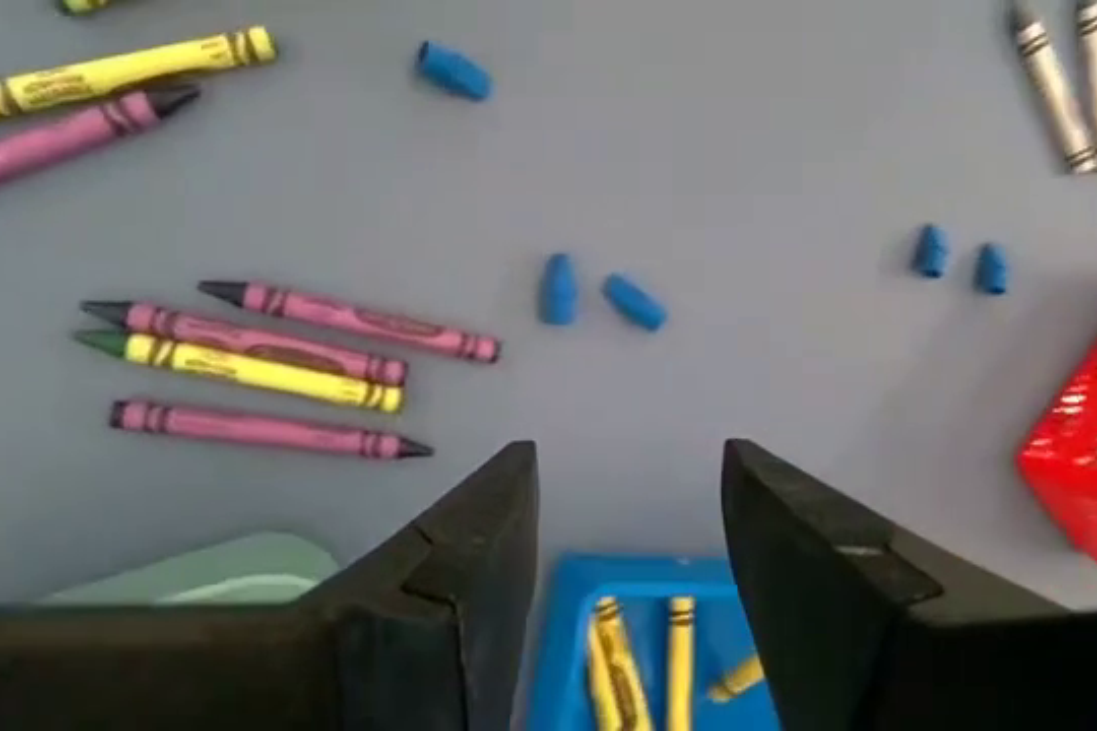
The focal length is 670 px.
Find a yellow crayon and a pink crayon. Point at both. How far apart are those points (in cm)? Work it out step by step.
Yellow crayon: at (165, 354), depth ≈ 19.1 cm
Pink crayon: at (311, 307), depth ≈ 20.4 cm
Difference across the image ≈ 4.0 cm
Depth difference = 20.4 - 19.1 = 1.3 cm
Total distance = √(difference across the image² + depth difference²) = √(4.0² + 1.3²) = 4.2 cm
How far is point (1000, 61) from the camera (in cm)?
30.1
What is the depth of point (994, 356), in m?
0.32
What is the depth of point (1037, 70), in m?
0.30
